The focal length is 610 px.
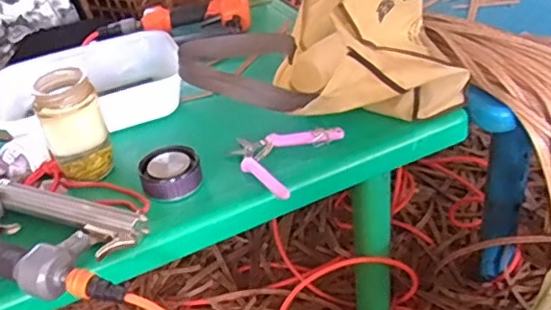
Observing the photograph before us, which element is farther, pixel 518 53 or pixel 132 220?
pixel 518 53

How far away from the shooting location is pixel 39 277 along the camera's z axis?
593 mm

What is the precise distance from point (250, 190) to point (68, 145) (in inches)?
9.07

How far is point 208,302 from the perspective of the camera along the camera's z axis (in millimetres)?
1156

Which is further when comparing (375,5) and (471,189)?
(471,189)

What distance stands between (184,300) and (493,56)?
2.310 ft

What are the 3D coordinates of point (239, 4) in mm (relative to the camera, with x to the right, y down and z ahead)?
(-66, -273, 1108)

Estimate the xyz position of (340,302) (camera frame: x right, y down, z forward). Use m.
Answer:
(0.120, 0.276, 1.155)

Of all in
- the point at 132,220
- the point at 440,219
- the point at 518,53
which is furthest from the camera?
the point at 440,219

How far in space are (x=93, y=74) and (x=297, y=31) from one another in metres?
0.383

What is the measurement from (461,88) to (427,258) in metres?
0.489

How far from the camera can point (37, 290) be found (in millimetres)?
590

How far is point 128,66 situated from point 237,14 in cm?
22.1

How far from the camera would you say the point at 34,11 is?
127.2 cm

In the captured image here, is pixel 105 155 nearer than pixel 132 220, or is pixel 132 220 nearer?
pixel 132 220

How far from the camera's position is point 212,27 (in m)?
1.093

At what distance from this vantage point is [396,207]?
1.329 m

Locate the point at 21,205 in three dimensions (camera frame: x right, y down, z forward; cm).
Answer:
(-30.1, 6.0, 70.6)

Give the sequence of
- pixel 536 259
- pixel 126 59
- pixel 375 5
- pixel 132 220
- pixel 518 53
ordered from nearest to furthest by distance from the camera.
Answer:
pixel 132 220
pixel 375 5
pixel 518 53
pixel 126 59
pixel 536 259

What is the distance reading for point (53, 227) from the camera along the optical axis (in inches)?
27.46

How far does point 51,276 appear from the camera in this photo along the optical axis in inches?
23.49

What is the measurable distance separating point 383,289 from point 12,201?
65.8 cm

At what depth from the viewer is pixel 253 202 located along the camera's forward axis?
703mm
